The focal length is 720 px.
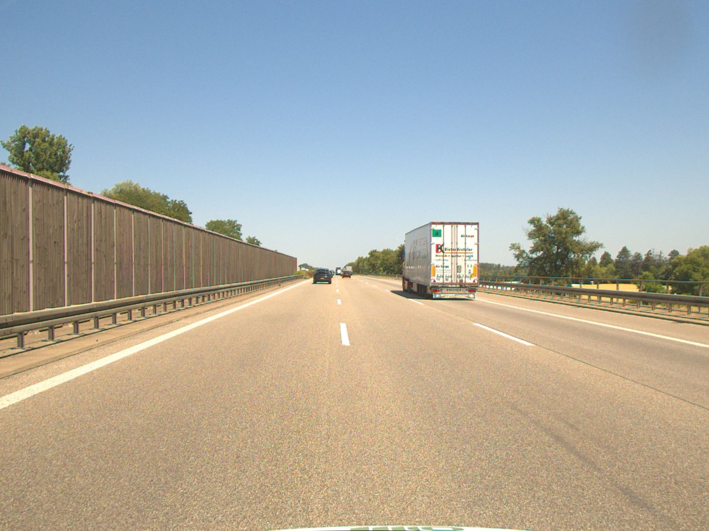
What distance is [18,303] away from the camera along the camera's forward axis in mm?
15048

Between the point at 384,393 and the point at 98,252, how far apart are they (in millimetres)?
13599

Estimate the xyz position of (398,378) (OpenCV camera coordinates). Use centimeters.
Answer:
(62, 150, 996)

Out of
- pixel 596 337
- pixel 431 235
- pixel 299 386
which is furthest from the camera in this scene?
pixel 431 235

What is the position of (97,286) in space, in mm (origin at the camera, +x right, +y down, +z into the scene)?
(-7097, 550, 19954)

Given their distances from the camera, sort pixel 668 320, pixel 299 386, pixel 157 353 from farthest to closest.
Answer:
pixel 668 320 > pixel 157 353 > pixel 299 386

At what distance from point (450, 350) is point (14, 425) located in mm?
8152

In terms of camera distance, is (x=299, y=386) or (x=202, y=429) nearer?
(x=202, y=429)

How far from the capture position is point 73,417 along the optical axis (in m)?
7.40

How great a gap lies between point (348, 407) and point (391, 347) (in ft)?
19.9

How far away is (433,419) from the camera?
24.0 feet

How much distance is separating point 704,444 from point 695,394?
2.80m

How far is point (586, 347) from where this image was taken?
14.0 metres

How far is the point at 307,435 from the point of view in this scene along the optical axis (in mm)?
6574

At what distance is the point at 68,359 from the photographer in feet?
38.8

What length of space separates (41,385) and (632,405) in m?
7.26

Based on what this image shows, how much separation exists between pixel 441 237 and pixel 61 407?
30.2 meters

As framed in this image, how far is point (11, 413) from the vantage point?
754cm

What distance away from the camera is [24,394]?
340 inches

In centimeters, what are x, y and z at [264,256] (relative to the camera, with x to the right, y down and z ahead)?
(-837, -75, 6672)

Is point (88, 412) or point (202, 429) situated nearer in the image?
point (202, 429)

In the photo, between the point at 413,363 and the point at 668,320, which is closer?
the point at 413,363

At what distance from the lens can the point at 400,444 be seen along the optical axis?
619cm
